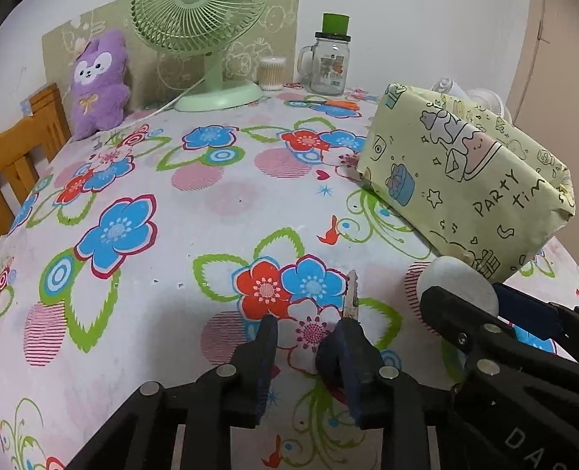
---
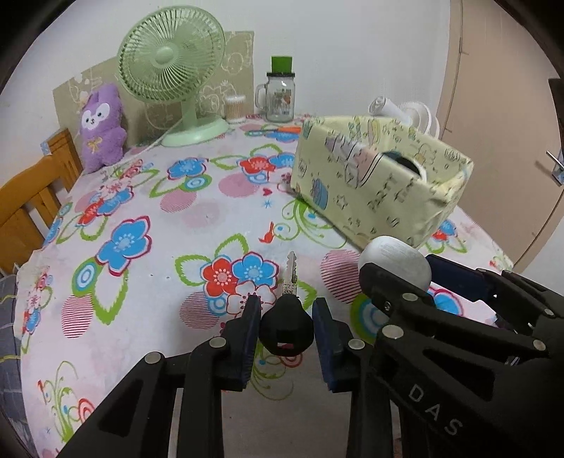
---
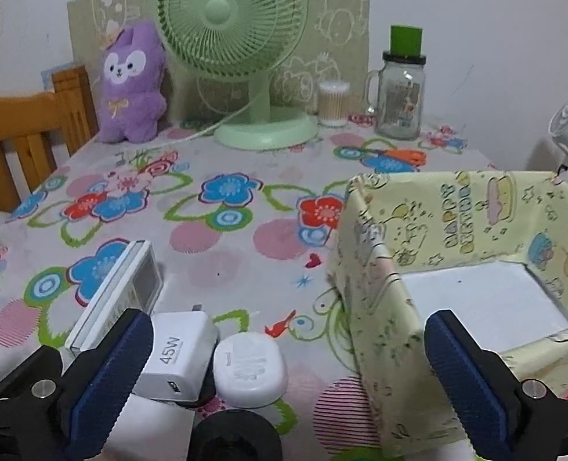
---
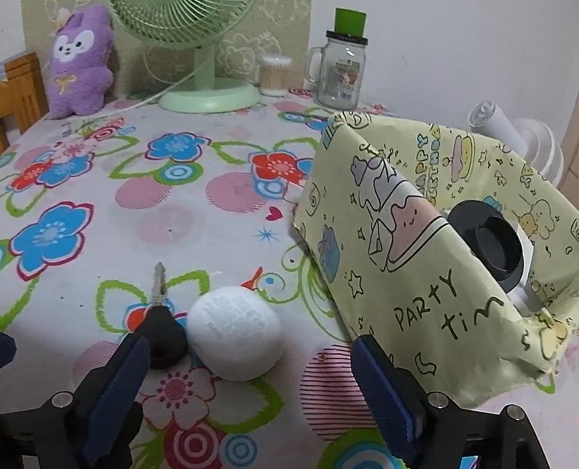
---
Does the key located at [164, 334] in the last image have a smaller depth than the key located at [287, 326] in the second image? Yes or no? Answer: no
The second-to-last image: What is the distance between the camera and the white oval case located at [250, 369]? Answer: 8.0 inches
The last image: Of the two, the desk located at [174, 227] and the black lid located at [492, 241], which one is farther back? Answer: the desk
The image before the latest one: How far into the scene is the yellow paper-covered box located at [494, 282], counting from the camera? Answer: 10.5 inches
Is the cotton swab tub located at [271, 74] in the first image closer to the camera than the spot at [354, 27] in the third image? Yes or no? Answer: yes
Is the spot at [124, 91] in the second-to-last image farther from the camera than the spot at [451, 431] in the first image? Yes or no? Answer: yes
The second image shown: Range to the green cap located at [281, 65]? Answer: 15.2 inches
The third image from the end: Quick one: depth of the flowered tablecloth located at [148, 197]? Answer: 10.6 inches
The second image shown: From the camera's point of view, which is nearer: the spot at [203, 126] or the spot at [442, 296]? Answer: the spot at [442, 296]
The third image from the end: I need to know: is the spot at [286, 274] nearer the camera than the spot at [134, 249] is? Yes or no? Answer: yes
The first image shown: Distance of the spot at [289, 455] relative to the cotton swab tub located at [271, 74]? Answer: 22.8 inches
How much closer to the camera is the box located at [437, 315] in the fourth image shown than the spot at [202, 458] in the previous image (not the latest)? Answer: 2.7 inches
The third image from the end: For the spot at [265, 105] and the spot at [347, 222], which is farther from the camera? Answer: the spot at [265, 105]
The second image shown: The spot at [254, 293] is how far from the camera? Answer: 6.9 inches
